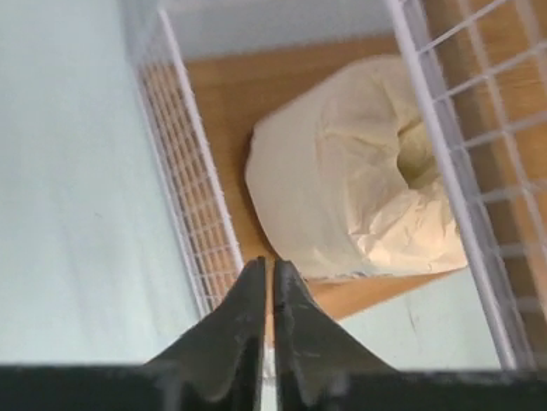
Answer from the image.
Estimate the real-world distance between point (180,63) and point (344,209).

around 0.112 metres

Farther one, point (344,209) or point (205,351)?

point (344,209)

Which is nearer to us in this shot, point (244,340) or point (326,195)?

point (244,340)

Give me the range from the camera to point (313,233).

around 0.256 metres

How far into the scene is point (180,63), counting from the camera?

around 0.275 metres

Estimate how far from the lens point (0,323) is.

around 0.293 metres

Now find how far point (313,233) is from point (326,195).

around 0.022 metres

